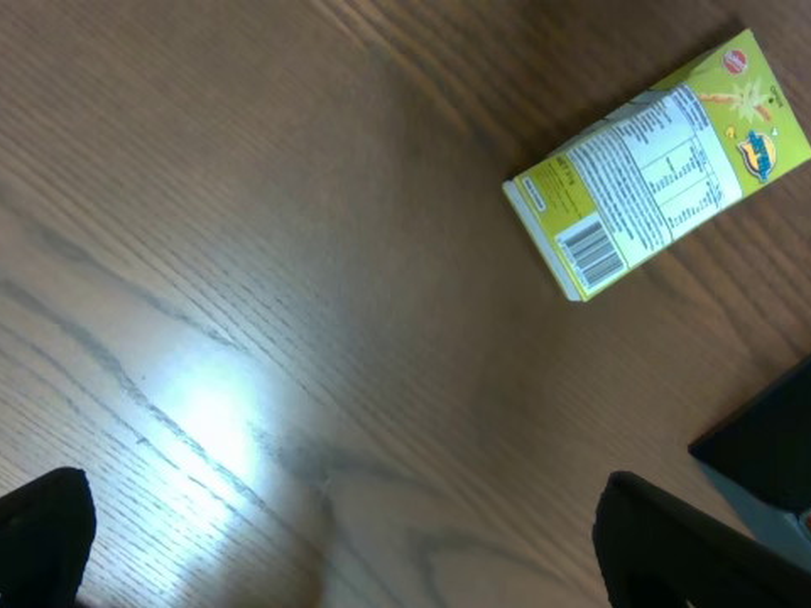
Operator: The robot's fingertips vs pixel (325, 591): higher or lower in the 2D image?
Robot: higher
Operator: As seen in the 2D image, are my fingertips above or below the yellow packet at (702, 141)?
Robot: below
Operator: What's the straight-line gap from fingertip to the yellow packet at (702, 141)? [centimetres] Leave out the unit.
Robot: 29.7
